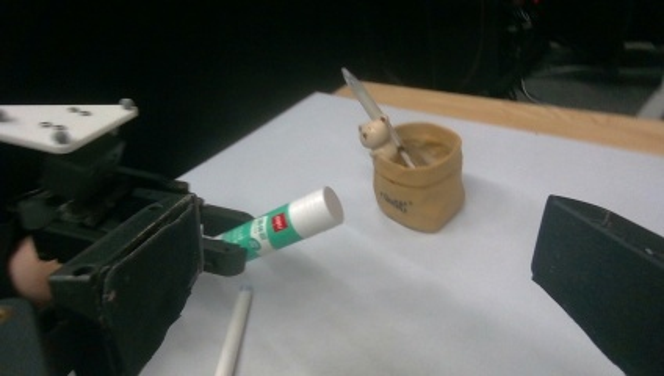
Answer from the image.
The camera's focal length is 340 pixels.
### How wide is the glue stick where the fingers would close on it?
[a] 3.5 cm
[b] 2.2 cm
b

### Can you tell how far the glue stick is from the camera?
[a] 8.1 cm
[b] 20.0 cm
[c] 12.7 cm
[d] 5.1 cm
b

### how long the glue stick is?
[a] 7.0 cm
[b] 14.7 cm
a

